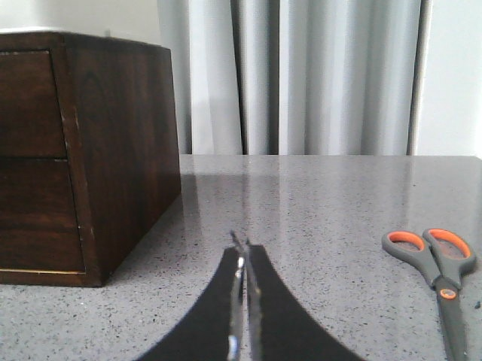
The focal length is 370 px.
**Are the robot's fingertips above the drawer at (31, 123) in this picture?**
no

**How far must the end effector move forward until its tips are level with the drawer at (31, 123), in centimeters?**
roughly 17.7 centimeters

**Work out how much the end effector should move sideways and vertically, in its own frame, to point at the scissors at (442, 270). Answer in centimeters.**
17.1 centimeters right; 11.9 centimeters down

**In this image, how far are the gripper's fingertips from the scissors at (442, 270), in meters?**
roughly 0.267 meters

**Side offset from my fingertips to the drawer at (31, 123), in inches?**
6.2 inches left

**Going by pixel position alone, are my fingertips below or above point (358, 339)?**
above

